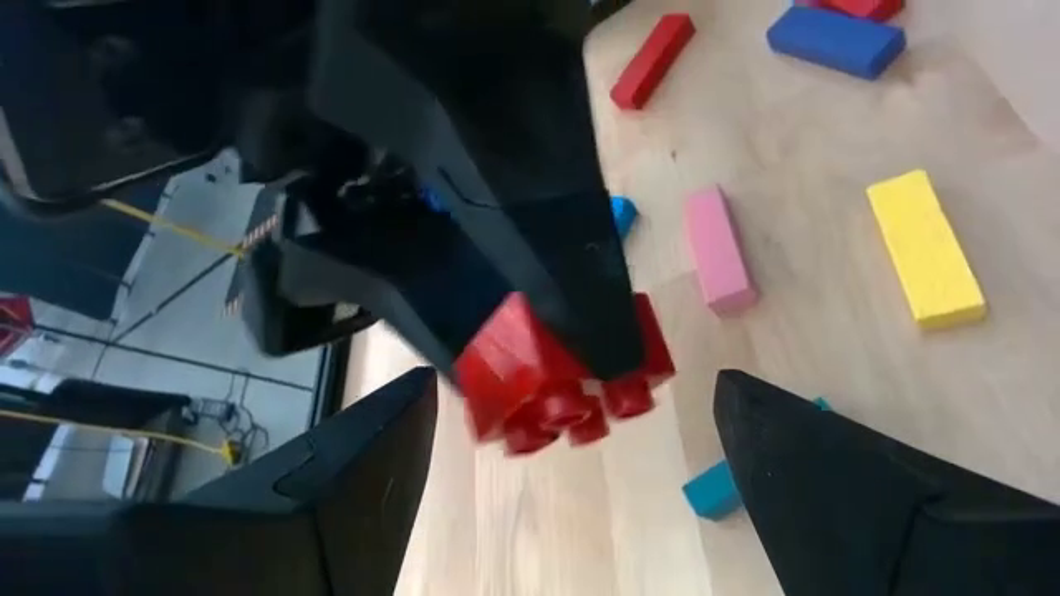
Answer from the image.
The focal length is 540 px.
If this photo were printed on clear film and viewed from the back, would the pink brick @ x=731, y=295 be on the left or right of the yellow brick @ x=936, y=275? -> right
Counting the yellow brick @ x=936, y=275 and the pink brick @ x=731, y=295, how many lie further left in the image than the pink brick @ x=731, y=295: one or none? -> none
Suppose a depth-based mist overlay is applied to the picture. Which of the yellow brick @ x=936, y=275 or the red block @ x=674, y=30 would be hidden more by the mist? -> the red block
